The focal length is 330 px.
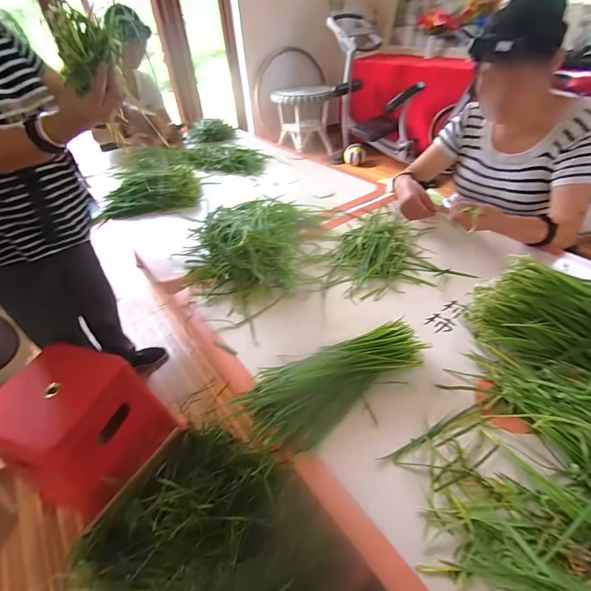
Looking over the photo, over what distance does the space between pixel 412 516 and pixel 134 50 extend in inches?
78.10

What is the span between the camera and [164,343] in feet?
5.195

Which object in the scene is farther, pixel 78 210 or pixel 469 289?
pixel 78 210

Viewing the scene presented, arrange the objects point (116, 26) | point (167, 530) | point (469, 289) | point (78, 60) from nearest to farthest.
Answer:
point (78, 60) < point (469, 289) < point (167, 530) < point (116, 26)

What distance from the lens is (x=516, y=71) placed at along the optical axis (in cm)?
78.7

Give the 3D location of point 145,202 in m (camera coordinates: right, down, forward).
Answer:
(-0.485, -0.302, 1.071)

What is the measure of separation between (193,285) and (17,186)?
0.500 metres

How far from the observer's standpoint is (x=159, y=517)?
2.611 feet

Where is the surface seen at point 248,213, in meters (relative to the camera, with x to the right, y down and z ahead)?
(-0.115, -0.200, 0.804)

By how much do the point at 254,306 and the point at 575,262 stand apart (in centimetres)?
75.7

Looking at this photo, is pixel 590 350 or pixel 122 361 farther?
pixel 122 361

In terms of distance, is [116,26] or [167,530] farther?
[116,26]

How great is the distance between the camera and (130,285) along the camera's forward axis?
6.576 ft

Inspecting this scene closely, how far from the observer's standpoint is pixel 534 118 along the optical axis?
82.9 cm

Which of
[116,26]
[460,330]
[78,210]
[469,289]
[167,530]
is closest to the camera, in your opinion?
[460,330]

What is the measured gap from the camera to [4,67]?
76.9 cm

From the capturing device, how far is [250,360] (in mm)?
593

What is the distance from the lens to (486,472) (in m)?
0.437

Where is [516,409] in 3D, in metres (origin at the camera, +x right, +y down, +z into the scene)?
(0.326, 0.168, 0.488)

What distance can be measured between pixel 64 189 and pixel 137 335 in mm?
886

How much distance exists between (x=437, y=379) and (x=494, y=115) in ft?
2.462

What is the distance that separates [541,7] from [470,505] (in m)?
0.950

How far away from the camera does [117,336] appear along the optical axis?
1.338m
